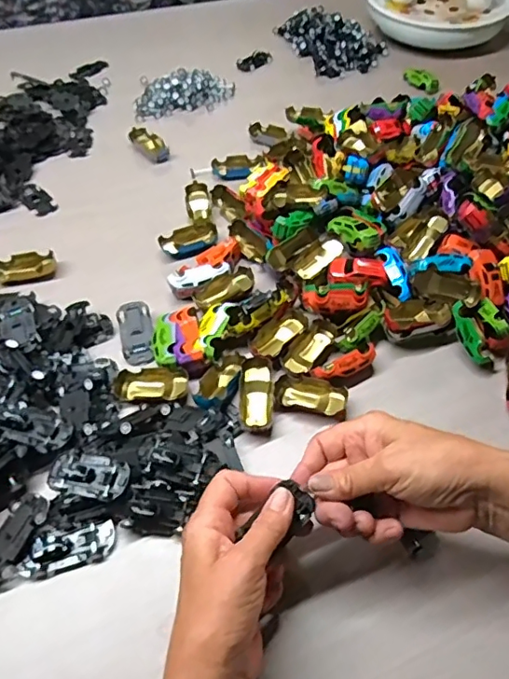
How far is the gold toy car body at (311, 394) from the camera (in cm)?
46.7
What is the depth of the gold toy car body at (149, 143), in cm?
69.5
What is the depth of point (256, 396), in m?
0.457
